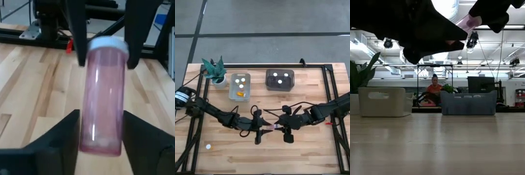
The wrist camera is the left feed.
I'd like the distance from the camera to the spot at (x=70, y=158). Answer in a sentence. The distance between the lens and the spot at (x=70, y=158) is 73 millimeters.
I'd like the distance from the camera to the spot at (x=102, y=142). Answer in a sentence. The distance between the lens and the spot at (x=102, y=142) is 77 millimeters.
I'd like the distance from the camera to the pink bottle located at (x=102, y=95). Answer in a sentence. The distance between the lens and the pink bottle located at (x=102, y=95) is 82 millimeters.
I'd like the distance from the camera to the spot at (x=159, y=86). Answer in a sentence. The distance between the lens and the spot at (x=159, y=86) is 389 millimeters.
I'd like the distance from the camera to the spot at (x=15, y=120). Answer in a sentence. The distance between the lens and the spot at (x=15, y=120) is 259 millimeters.
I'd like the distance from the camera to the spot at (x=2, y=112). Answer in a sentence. The distance between the lens and the spot at (x=2, y=112) is 269 millimeters.
